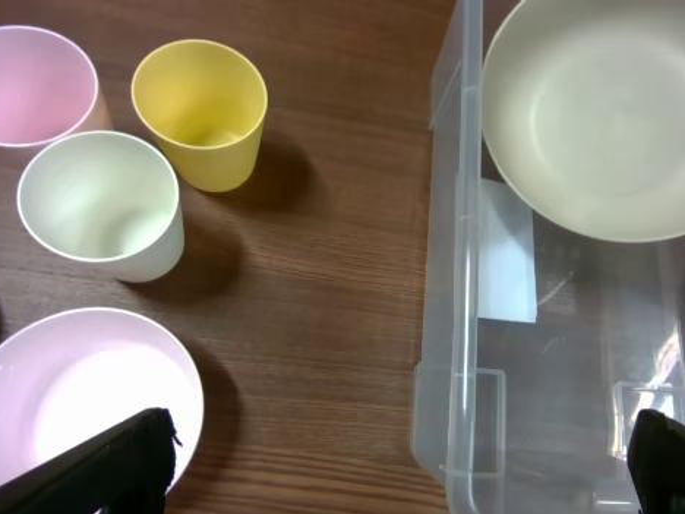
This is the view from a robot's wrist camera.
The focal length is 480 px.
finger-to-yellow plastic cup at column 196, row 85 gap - 306 millimetres
